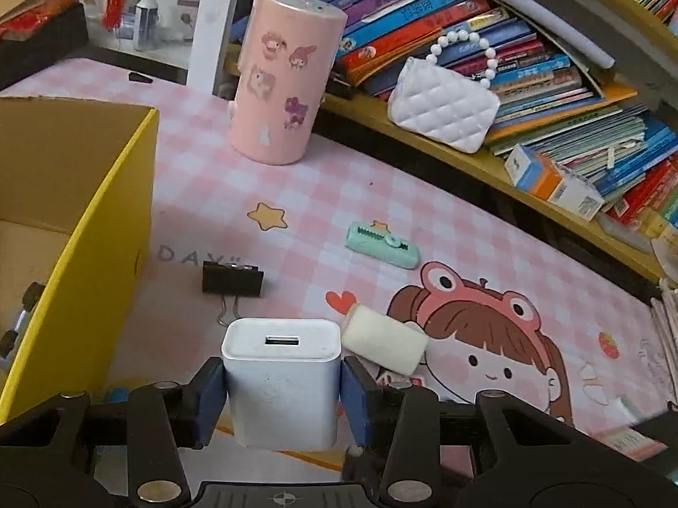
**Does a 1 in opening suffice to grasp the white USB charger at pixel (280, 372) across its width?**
no

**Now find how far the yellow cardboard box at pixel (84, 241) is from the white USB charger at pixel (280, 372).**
9.3 cm

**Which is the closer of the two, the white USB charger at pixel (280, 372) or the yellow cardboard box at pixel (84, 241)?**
the white USB charger

